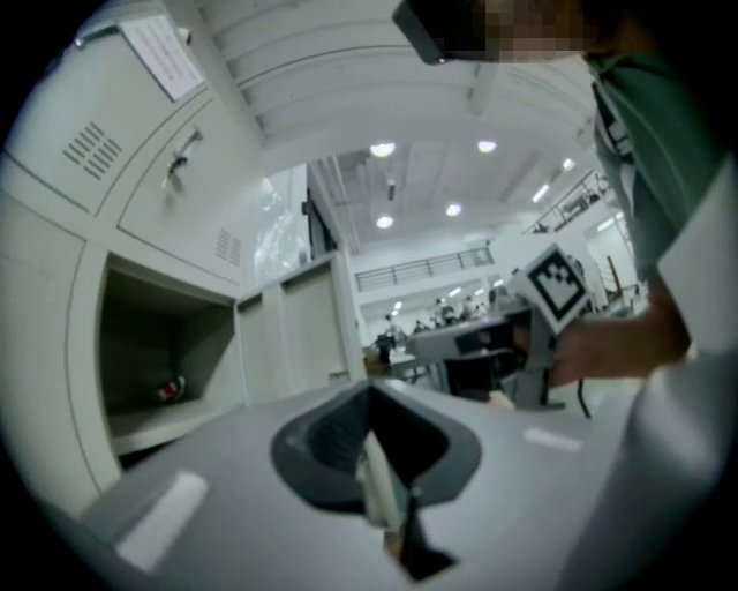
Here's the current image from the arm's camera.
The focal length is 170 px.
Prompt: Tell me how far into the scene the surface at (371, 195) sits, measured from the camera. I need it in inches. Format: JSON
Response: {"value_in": 188.0}

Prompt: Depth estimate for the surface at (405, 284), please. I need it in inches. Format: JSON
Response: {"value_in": 253.2}

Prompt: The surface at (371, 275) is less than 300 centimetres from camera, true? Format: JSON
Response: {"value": false}

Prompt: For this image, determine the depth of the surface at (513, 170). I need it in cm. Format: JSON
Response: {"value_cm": 431.1}

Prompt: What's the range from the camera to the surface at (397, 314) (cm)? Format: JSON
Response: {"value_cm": 710.6}

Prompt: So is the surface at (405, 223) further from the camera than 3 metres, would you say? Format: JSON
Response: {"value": true}

